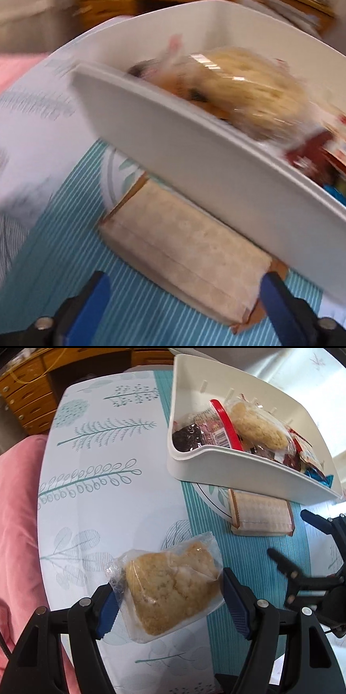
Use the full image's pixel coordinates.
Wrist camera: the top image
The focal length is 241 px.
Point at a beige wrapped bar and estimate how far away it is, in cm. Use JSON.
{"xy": [192, 253], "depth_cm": 16.1}
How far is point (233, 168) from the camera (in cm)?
12.0
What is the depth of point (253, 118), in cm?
15.1
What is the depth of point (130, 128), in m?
0.152
